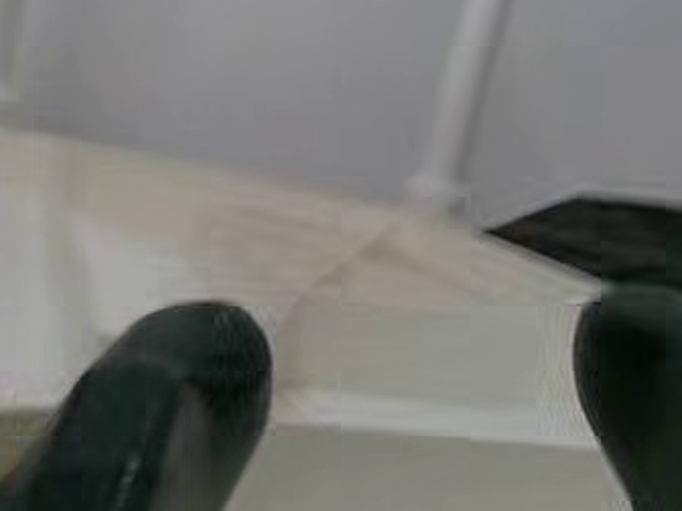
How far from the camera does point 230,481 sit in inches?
3.52

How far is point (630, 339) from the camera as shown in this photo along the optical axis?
87 millimetres

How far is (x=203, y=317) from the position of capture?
0.088 meters

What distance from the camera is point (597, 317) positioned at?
3.86 inches

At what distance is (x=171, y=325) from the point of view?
0.083m

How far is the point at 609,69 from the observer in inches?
31.14
